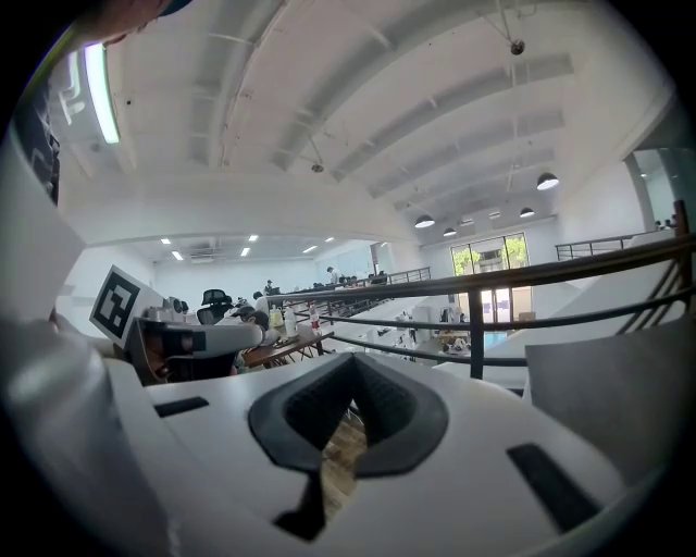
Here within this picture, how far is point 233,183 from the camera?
96.59 inches

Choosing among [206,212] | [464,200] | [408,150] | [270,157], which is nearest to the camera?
[206,212]

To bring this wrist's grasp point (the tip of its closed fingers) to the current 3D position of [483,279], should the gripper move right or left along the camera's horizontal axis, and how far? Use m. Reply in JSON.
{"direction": "right", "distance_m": 0.555}

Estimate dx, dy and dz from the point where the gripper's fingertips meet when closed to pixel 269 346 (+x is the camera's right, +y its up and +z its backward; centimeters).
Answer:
(-53.4, -42.4, -84.2)

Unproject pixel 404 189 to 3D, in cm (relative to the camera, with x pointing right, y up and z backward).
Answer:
(163.9, 264.3, -472.2)

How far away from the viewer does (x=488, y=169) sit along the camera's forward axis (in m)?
3.317

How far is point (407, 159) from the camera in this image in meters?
3.539

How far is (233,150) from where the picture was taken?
2.028 metres

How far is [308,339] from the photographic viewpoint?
1.032 meters

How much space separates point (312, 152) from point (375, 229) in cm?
288.1

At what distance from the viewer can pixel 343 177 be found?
393.2cm

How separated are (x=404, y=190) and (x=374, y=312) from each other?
12.820ft

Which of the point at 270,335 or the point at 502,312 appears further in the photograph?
the point at 502,312

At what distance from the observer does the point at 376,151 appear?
119.74 inches

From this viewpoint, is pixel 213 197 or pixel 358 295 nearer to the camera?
pixel 358 295

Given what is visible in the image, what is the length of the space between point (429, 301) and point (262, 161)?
26.911 feet

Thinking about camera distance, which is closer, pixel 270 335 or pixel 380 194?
pixel 270 335

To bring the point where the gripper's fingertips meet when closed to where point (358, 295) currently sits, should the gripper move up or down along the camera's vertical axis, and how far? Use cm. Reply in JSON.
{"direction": "down", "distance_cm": 9.5}

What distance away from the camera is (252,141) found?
208.5 cm

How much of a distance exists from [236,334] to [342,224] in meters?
4.242

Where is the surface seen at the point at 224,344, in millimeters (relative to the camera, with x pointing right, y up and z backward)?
(-132, -73, -136)

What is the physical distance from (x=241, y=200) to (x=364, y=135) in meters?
2.716

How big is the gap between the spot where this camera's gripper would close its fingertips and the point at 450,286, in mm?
731

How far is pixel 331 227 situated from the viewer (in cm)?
393.4

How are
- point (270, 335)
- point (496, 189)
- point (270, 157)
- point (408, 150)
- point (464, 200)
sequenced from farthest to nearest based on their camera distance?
point (464, 200) > point (496, 189) > point (408, 150) > point (270, 157) > point (270, 335)

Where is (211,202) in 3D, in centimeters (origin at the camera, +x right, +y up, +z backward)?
(-243.1, 122.0, -218.5)

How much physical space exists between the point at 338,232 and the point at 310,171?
1.629 m
